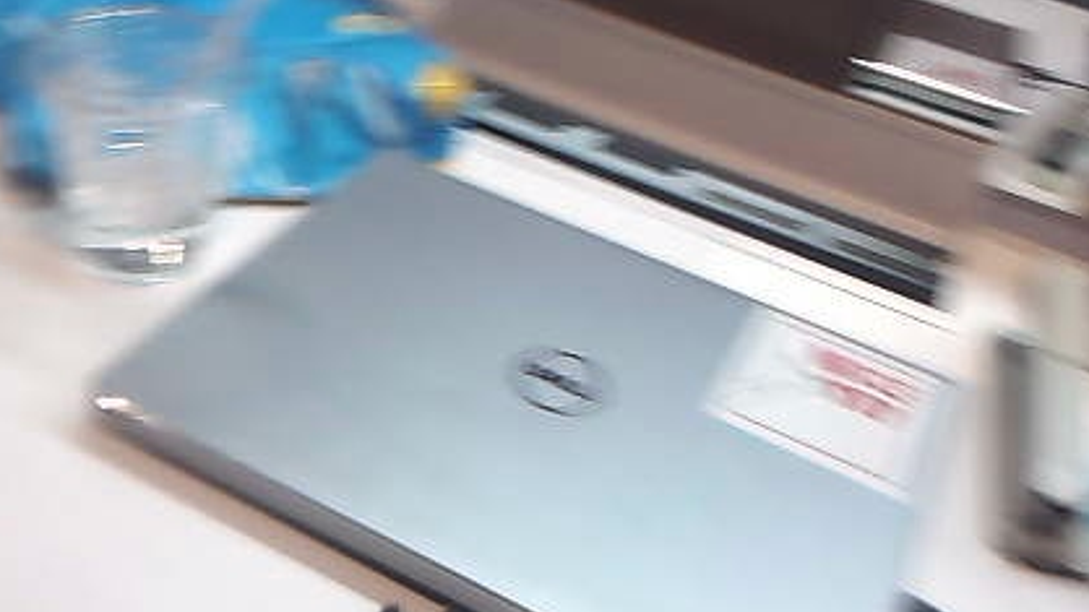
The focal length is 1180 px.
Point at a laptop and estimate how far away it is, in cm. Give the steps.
Pixel: (660, 477)
Opposite edges: (240, 265), (894, 593)
Span in the image = √((894 − 240)² + (593 − 265)²) = 732 px
Real span ≈ 31.4 cm
Depth = focal length × real span / span in the image = 1180 × 31.4 / 732 = 50.6 cm
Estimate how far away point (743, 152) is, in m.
0.744
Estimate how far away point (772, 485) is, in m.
0.492
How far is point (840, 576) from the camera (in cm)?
45.9
